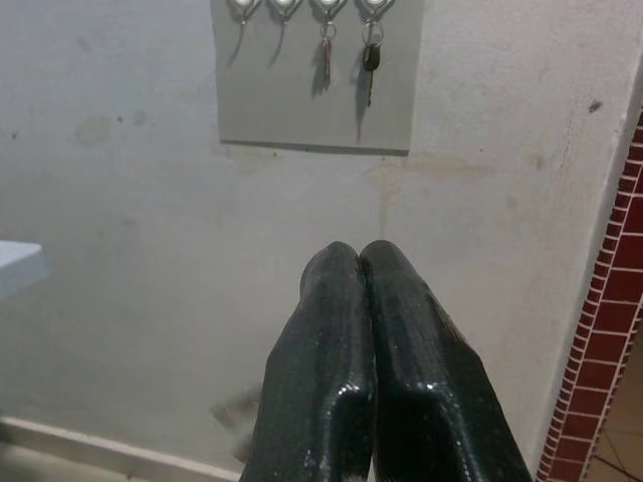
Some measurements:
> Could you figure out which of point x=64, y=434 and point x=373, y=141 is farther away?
point x=64, y=434
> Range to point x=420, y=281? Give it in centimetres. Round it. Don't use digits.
eight centimetres
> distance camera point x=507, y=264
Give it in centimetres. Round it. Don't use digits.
sixty-one centimetres
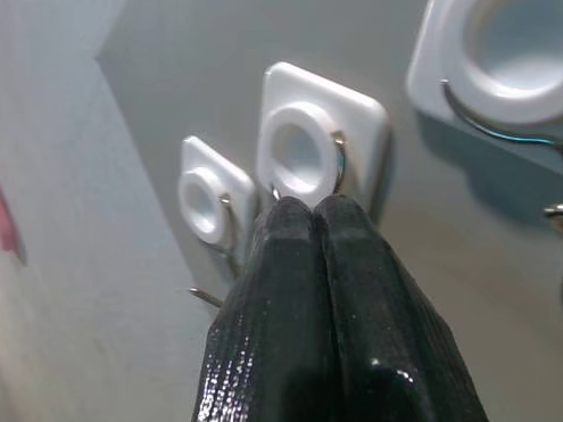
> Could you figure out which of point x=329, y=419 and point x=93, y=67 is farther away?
point x=93, y=67
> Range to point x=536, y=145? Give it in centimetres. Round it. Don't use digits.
seven centimetres
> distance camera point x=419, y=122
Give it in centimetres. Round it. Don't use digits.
nine centimetres
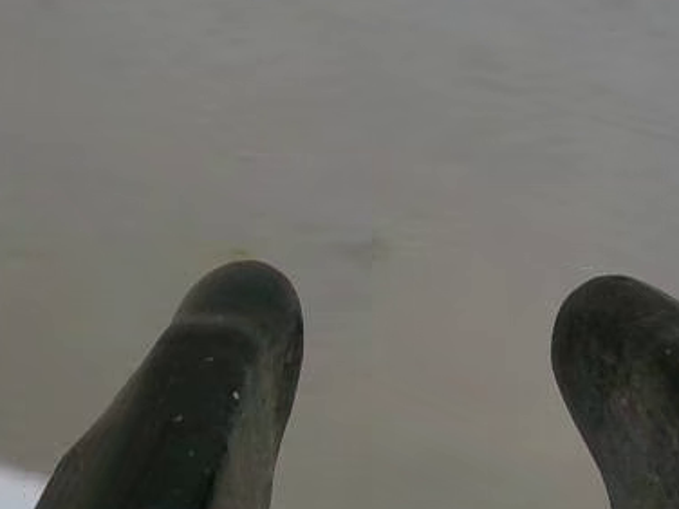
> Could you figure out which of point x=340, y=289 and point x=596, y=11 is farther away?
point x=340, y=289
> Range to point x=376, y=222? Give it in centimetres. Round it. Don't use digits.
thirty-eight centimetres
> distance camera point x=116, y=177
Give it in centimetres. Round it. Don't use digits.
forty centimetres
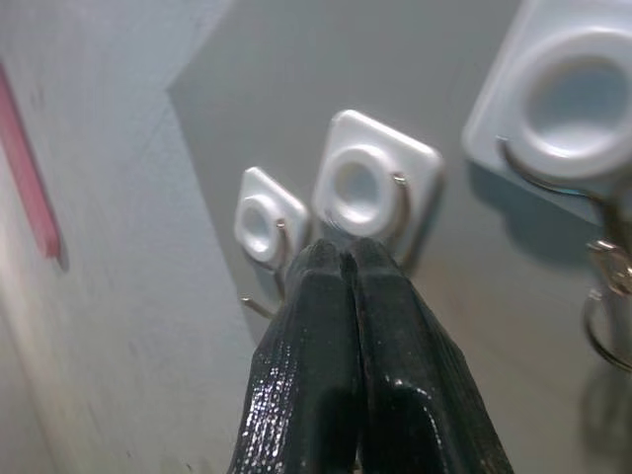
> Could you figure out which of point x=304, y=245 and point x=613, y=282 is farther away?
point x=304, y=245
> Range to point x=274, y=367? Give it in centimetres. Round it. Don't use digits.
six centimetres
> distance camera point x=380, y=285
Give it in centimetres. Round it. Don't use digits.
seven centimetres
